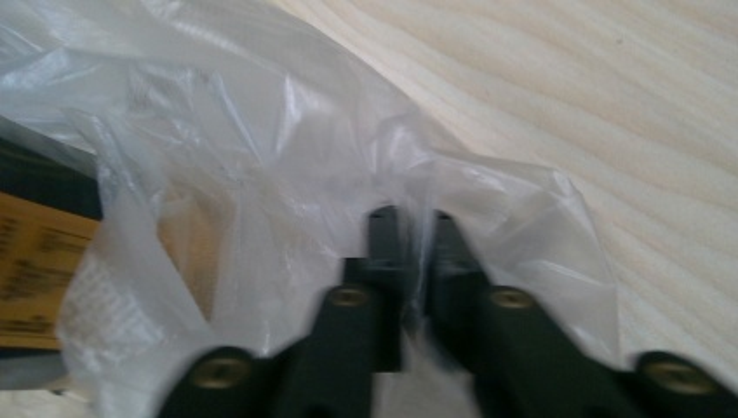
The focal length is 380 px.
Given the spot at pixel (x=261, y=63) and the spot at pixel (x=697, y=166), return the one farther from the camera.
The spot at pixel (x=261, y=63) is more distant.

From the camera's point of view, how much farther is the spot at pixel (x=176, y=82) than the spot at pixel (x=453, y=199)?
Depth difference is 4.3 cm.

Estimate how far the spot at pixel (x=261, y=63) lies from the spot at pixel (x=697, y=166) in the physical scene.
About 15.0 cm, straight-line.

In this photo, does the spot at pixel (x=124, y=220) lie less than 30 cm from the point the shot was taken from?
yes

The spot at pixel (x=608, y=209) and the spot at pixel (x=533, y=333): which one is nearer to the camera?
The spot at pixel (x=533, y=333) is in front.

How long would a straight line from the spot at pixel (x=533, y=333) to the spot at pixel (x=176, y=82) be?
Looks like 15.0 cm.

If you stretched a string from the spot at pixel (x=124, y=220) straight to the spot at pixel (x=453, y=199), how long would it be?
That's roughly 10.5 cm.

